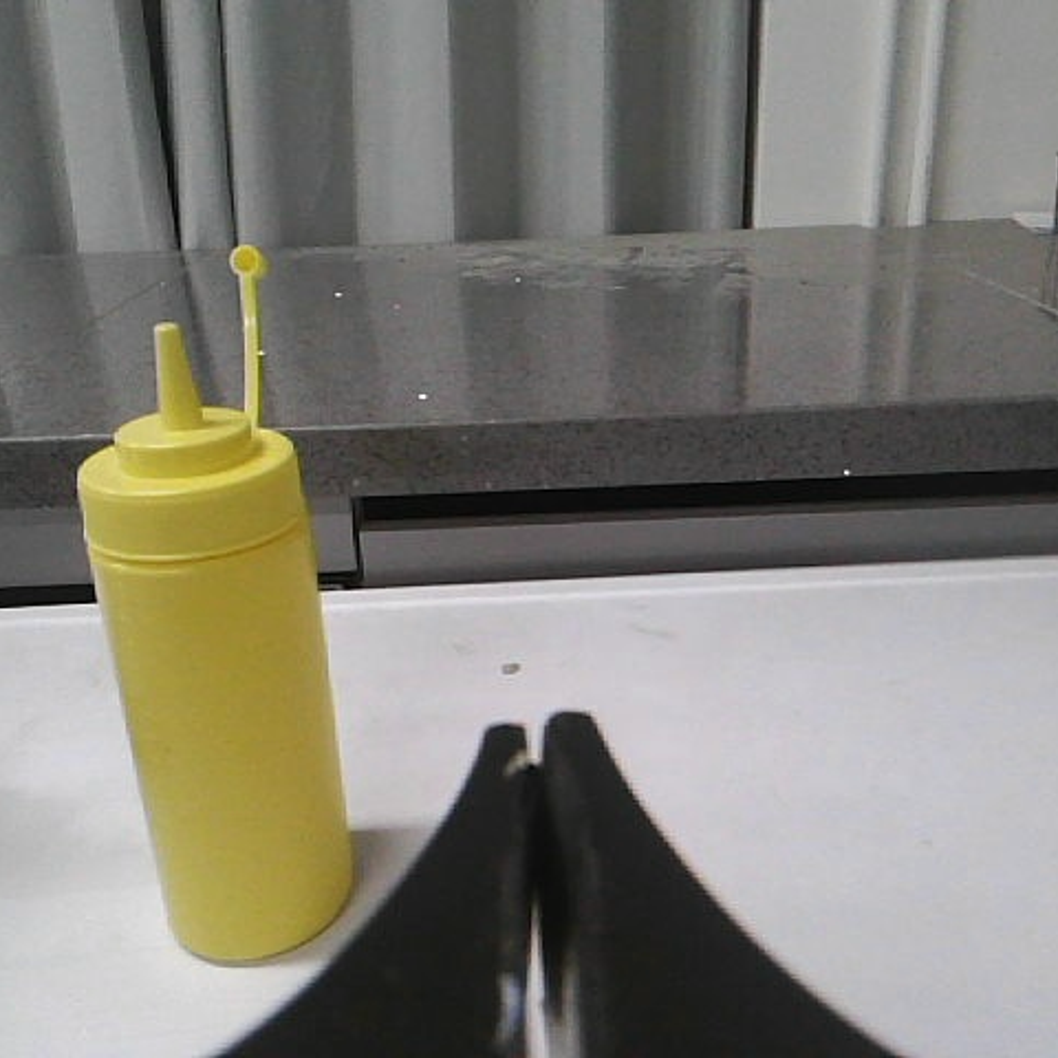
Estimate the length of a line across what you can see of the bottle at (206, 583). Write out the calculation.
Real size ~ 20.3 cm
Endpoints: (161, 324), (273, 958)
Apparent size = sqrt((273 - 161)**2 + (958 - 324)**2) = 644 px
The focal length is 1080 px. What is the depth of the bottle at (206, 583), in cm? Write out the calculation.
Distance from the camera = focal length * real size / apparent size = 1080 * 20.3 / 644 = 34.0 cm
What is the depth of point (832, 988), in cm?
33.7
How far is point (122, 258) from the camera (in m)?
1.067
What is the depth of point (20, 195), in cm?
112.8
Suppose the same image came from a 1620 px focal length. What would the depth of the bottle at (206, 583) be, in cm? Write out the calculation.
Distance from the camera = focal length * real size / apparent size = 1620 * 20.3 / 644 = 51.1 cm
